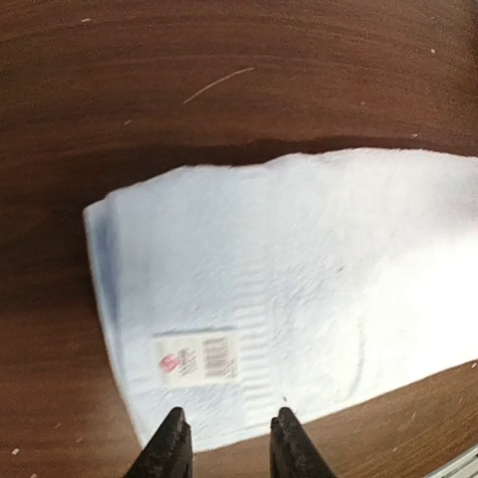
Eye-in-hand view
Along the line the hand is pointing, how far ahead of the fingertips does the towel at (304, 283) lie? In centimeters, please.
The fingertips would draw even with the towel at (304, 283) after a forward move of 11.3 centimeters.
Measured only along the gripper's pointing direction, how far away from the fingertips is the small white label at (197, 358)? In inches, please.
Looking down the gripper's axis, the fingertips are behind the small white label at (197, 358) by 3.2 inches.
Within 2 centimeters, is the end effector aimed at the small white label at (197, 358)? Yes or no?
no
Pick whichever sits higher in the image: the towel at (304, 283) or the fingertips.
In the image, the towel at (304, 283) appears higher than the fingertips.
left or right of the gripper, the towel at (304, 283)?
Relative to the gripper, the towel at (304, 283) is on the right.
